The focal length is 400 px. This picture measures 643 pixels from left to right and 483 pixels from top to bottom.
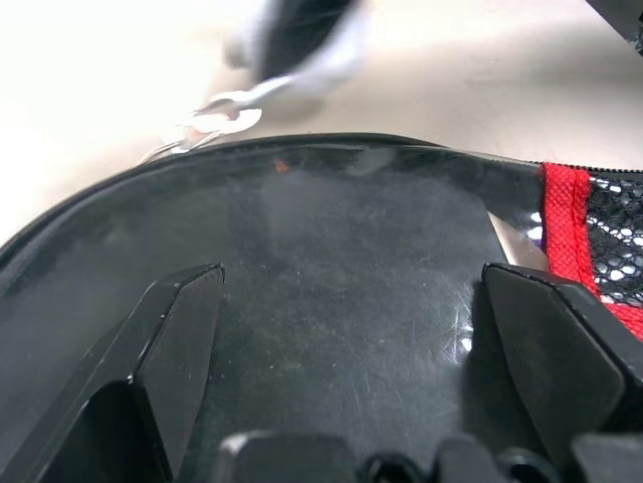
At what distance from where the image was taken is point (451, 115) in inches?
7.25

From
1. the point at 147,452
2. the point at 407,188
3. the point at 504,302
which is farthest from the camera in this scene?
the point at 407,188

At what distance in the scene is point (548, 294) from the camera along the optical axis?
0.245ft

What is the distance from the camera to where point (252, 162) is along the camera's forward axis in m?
0.131

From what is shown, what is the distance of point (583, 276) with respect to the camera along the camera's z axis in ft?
0.348

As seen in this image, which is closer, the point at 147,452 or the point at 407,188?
the point at 147,452

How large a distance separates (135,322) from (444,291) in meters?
0.075

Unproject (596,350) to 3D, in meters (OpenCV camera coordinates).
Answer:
(0.044, 0.017, 0.062)

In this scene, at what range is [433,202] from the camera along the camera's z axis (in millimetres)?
123

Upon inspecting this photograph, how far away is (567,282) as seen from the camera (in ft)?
0.253

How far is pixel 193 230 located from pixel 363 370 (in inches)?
2.50

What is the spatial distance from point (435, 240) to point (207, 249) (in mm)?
66

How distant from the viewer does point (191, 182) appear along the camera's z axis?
0.127 meters

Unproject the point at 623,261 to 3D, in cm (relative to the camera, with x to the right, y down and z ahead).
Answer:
(8.2, 0.5, 10.6)

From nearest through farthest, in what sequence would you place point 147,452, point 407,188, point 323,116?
point 147,452, point 407,188, point 323,116

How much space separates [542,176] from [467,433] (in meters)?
0.080

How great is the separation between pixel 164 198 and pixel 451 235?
0.088 meters

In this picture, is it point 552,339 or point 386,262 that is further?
point 386,262

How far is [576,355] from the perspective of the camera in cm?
6.7

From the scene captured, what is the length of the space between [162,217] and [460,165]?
95 millimetres

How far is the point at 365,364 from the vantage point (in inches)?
3.69

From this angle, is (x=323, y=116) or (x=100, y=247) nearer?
(x=100, y=247)

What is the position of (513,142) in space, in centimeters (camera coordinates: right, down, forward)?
(8.4, -4.3, 17.1)
